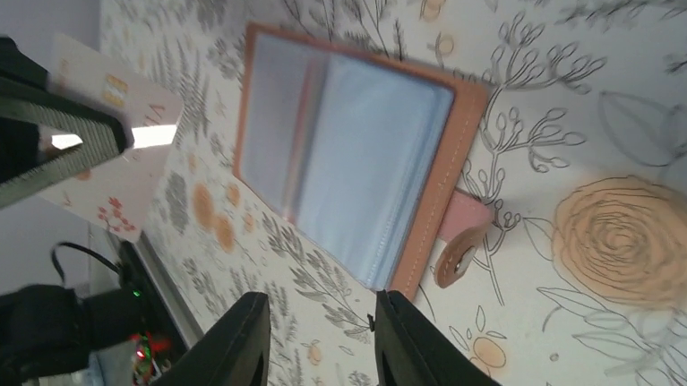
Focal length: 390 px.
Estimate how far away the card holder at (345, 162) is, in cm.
19.8
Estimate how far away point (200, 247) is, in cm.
34.8
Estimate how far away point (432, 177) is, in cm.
15.6
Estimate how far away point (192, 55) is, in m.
0.319
